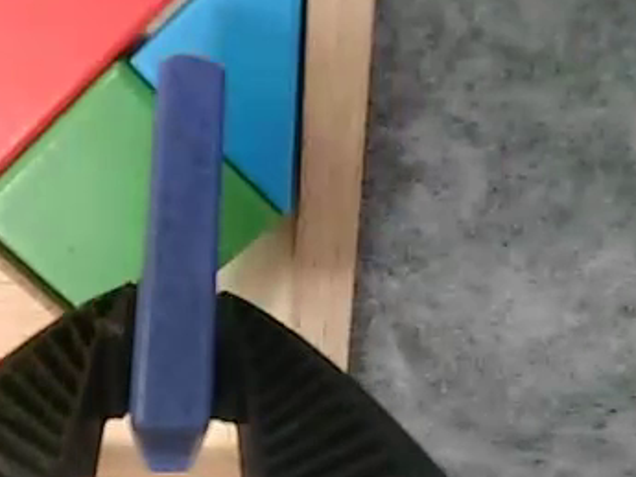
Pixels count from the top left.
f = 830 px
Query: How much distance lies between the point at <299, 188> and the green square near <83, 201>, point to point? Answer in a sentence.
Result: I'd say 1.4 in.
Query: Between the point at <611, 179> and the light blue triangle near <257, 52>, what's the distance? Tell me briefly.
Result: roughly 2.5 in
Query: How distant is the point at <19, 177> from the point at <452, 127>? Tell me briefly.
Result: Best guess: 2.8 in.
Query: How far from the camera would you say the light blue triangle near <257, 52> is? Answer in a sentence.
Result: I'd estimate 4.8 in.
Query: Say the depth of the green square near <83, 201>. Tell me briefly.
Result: 5.1 in, roughly.
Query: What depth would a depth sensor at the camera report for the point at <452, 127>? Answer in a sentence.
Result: I'd estimate 5.5 in.
